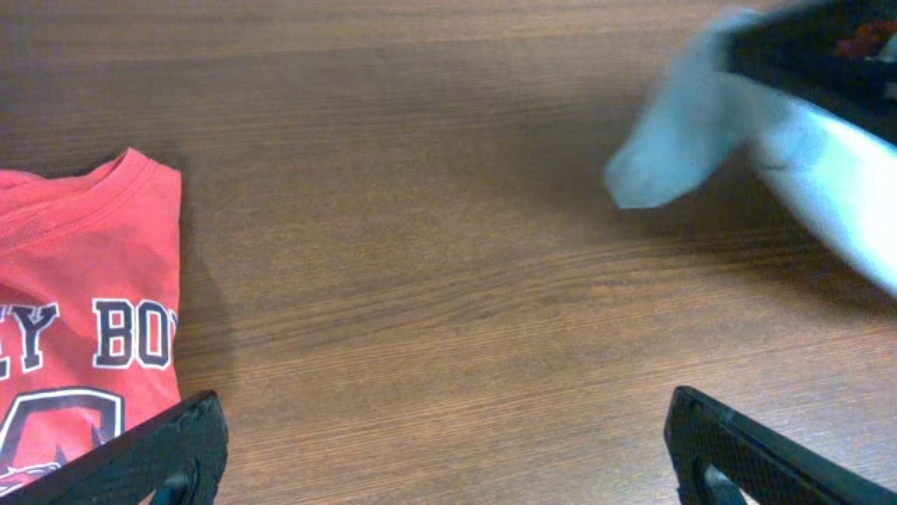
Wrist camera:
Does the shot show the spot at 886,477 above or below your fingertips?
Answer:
Below.
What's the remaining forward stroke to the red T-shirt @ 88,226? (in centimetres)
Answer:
20.3 cm.
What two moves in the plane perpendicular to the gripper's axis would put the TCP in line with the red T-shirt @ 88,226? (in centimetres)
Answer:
23.7 cm left, 4.2 cm down.
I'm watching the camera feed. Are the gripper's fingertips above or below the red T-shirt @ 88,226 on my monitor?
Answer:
Below.
